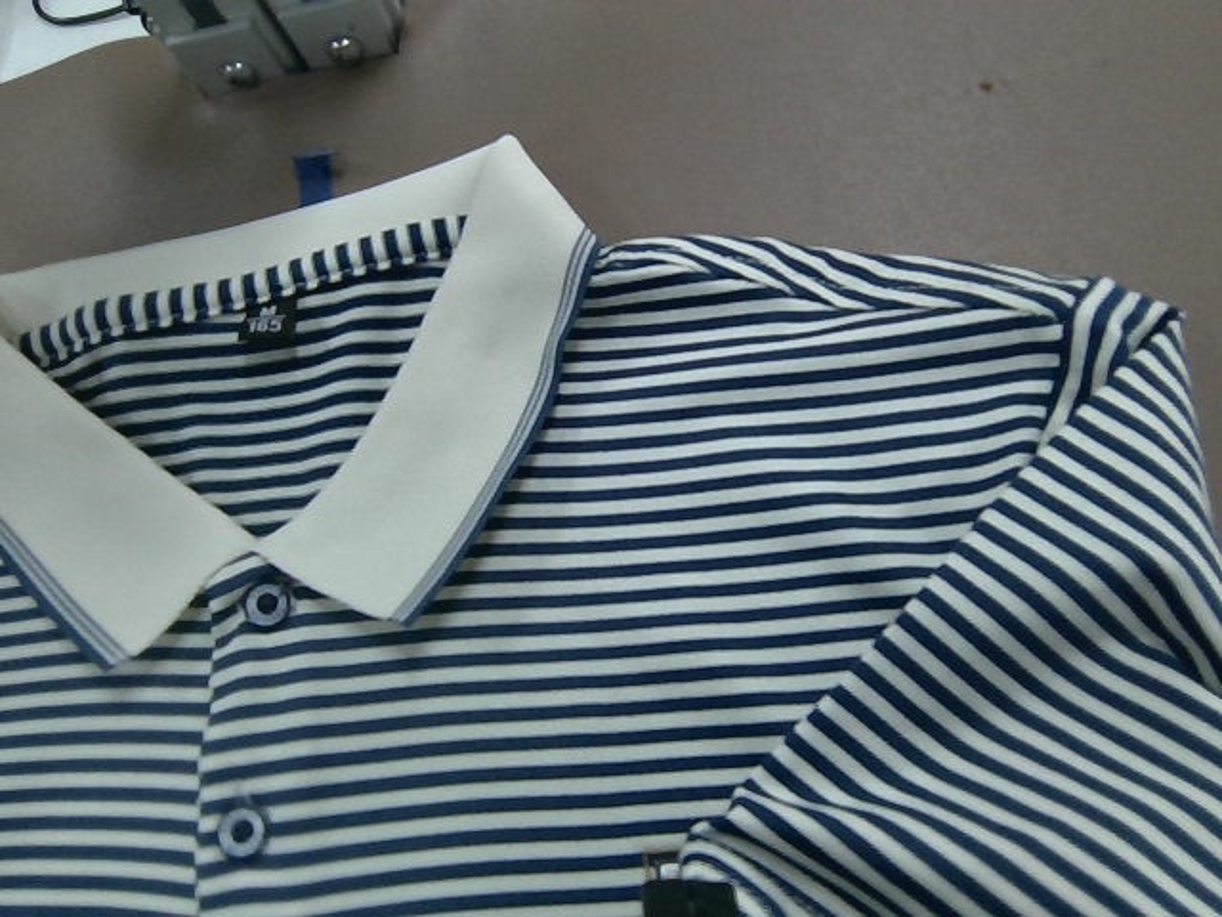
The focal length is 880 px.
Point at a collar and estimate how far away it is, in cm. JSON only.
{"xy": [111, 543], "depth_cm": 22.0}
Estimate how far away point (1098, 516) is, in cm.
18.0
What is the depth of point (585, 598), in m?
0.204
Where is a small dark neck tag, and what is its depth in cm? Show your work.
Position in the image: (270, 323)
Edge pixels: (241, 322), (294, 322)
Size in pixels = 294 - 241 = 53 px
Real size ~ 1.4 cm
Depth = focal length * real size / size in pixels = 880 * 1.4 / 53 = 23.2 cm
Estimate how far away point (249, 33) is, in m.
0.249
